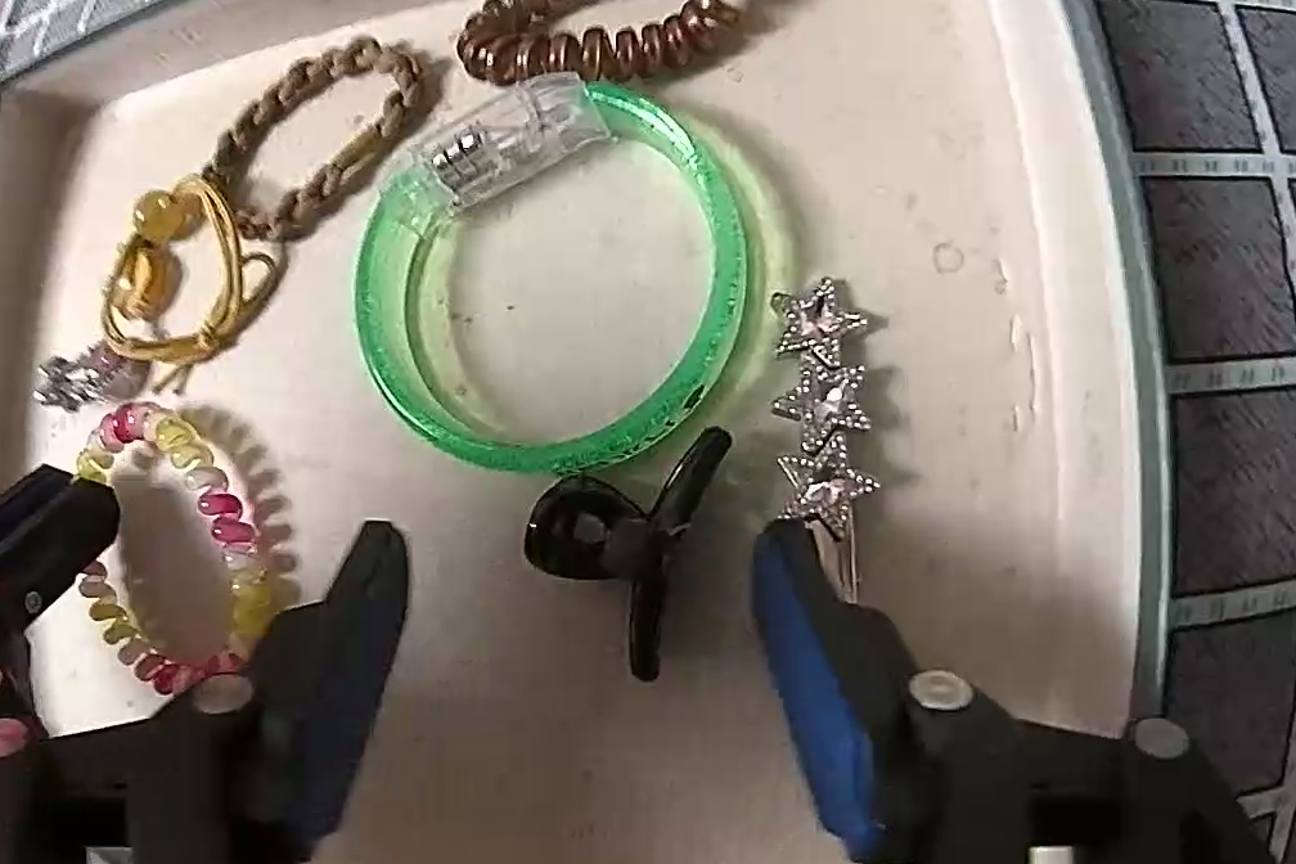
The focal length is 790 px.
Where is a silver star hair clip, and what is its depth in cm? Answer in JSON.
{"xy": [824, 397], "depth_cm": 12.9}
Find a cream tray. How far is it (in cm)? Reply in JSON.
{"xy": [1024, 185], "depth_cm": 13.2}
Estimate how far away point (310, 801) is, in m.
0.069
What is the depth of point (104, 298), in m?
0.184
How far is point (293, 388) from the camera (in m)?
0.170
